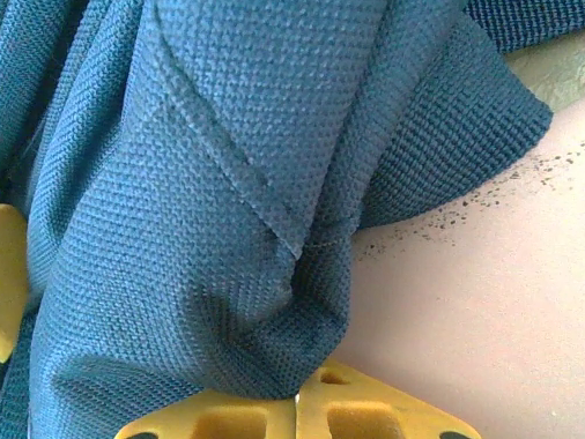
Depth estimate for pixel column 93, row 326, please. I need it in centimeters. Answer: 6.7 centimeters
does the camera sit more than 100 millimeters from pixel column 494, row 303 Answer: nope
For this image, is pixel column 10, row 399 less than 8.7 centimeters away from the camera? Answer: nope
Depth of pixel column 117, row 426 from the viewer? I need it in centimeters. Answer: 7.9 centimeters
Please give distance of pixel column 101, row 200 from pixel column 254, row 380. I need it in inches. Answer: 1.4 inches
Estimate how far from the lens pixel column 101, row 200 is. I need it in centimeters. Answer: 6.2 centimeters
